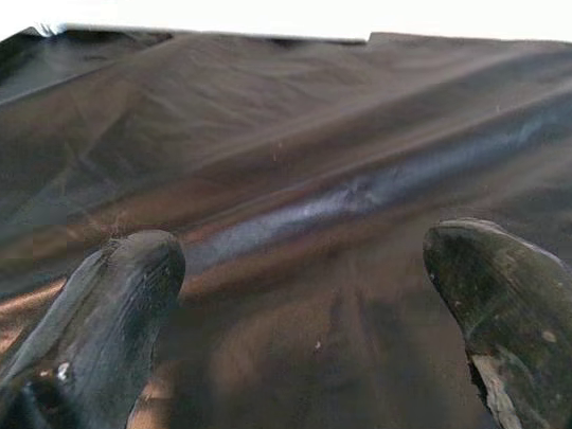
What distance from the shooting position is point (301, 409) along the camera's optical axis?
144mm

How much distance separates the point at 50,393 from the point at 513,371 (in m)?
0.07

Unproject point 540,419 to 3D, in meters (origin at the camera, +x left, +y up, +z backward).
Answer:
(-0.039, -0.032, -0.069)

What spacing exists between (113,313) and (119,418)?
0.02 metres

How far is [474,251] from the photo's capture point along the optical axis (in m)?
0.08

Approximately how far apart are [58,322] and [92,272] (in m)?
0.01

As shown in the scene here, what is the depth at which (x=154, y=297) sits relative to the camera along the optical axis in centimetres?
7.9

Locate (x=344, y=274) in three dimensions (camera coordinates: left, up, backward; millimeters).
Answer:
(-24, -25, -181)

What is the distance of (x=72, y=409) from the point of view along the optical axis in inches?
2.34

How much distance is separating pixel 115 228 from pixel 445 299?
0.14 meters

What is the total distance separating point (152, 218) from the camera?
18.9cm

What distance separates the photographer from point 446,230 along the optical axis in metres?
0.09

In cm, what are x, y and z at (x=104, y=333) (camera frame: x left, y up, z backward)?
(2.8, -1.8, -6.5)

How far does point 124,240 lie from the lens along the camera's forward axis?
84 mm

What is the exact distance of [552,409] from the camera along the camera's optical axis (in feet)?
0.22

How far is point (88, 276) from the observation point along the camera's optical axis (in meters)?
0.07
